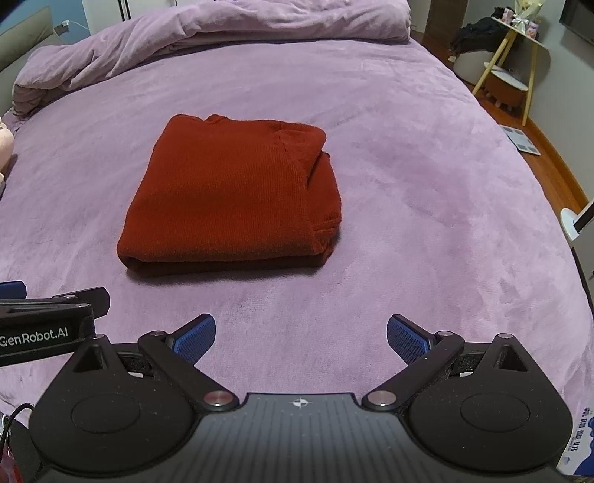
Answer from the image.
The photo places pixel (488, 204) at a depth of 30.6 centimetres.
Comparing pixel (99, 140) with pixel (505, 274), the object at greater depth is pixel (99, 140).
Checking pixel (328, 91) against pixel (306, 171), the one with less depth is pixel (306, 171).
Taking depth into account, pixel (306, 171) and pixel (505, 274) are 25.0 centimetres apart.
